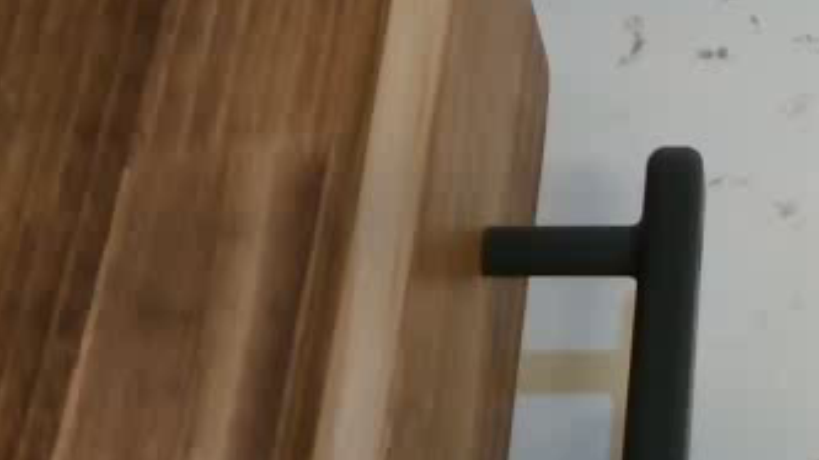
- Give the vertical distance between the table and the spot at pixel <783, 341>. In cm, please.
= 0.0
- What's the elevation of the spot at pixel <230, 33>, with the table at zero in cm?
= 13.6
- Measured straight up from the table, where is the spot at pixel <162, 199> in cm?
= 13.6
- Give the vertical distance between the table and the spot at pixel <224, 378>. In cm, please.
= 13.5
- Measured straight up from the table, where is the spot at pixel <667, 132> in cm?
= 0.0
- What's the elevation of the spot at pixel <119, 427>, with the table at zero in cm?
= 13.6
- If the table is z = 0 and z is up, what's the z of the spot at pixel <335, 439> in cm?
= 12.0
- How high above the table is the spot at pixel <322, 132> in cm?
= 13.5
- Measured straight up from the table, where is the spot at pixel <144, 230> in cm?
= 13.6
